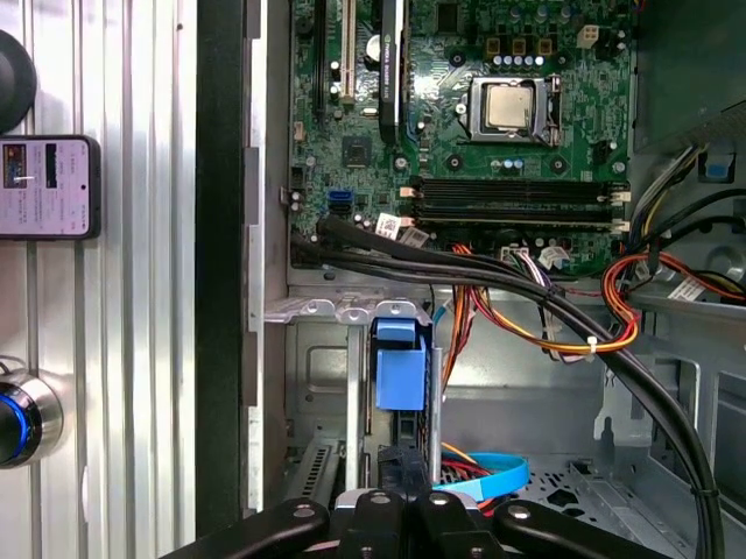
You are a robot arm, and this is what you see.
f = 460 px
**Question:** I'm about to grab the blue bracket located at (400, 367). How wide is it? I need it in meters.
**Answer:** 0.022 m.

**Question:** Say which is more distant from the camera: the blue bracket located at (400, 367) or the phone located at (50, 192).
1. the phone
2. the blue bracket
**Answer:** 1. the phone

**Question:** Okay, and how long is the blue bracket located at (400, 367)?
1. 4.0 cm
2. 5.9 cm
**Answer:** 1. 4.0 cm

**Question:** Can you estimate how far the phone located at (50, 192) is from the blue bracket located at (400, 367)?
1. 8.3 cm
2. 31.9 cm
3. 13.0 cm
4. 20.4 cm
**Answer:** 2. 31.9 cm

